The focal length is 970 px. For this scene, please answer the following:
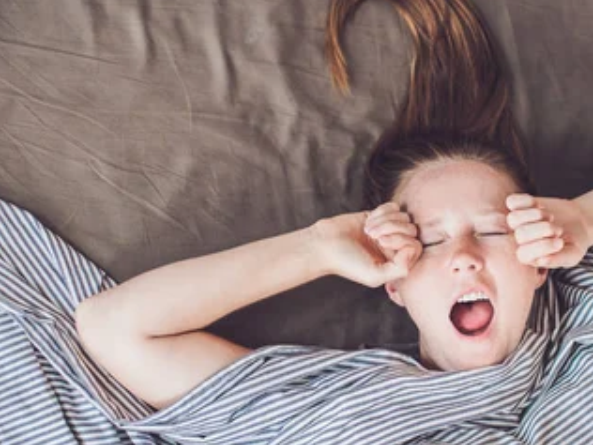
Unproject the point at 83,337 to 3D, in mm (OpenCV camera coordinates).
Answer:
(-243, 131, 1138)

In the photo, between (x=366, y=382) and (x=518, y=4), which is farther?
(x=518, y=4)

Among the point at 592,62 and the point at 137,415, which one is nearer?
the point at 137,415

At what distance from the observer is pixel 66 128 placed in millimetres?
1272

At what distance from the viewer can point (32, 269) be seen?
1.21 m

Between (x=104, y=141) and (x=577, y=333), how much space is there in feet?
2.12

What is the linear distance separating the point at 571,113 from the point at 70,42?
0.69 meters

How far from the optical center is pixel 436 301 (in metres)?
1.09

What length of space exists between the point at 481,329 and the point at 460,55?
0.41 meters

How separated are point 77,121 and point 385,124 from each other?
40 centimetres

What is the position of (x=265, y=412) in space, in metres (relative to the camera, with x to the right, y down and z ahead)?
(-0.03, 0.22, 1.12)

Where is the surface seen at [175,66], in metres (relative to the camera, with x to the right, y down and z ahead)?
(-0.16, -0.21, 1.30)

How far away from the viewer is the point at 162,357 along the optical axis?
1.13m

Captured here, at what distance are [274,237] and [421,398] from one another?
0.27 metres

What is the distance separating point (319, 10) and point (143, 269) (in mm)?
426

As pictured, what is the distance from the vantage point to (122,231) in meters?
1.25

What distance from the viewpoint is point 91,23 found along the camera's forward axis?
1.30 meters

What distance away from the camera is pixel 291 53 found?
132 cm

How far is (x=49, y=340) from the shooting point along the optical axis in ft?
3.86

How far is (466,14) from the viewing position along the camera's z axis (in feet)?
4.39
